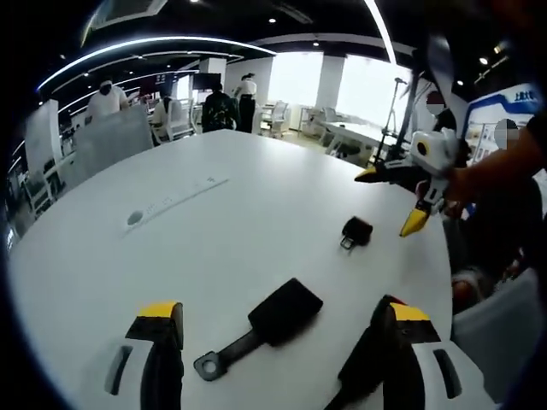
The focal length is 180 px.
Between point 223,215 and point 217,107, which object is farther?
point 217,107

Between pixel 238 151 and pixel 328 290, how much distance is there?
583 mm

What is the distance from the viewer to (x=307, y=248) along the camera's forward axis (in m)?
0.29

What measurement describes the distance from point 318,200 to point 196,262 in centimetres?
28.9

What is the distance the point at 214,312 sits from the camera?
0.615 ft

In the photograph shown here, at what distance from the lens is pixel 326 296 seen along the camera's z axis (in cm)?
22.1

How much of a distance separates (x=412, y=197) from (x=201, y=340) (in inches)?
26.60

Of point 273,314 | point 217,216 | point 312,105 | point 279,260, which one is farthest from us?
point 312,105

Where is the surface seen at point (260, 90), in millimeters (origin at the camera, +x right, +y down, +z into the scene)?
(-628, -3584, 4120)

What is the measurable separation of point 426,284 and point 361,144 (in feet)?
8.47

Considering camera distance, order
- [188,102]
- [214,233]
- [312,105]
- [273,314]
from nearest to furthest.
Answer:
[273,314], [214,233], [188,102], [312,105]

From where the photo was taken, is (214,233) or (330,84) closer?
(214,233)

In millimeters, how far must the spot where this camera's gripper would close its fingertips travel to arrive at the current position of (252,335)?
94

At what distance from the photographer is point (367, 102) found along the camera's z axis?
301.5 cm

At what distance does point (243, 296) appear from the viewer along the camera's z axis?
210mm

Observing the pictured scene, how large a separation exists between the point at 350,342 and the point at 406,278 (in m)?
0.16

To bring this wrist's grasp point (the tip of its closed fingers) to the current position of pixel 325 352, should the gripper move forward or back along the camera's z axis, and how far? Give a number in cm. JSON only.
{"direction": "forward", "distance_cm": 4.5}

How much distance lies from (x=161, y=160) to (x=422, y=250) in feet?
2.81

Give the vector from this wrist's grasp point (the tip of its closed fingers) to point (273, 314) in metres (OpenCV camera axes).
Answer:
(-0.014, 0.043, 0.057)

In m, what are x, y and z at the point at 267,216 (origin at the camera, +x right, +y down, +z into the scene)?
(-0.028, -0.004, 0.341)

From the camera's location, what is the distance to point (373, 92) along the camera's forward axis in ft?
9.21

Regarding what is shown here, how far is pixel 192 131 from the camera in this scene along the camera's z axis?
7.139 ft

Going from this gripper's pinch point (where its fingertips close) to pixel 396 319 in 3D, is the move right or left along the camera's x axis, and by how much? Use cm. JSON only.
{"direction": "right", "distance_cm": 5.6}

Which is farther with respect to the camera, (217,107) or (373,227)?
(217,107)

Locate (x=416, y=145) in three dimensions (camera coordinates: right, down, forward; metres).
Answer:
(0.223, -0.122, 0.222)

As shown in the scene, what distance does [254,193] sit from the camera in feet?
1.32

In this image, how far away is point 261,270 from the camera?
0.807ft
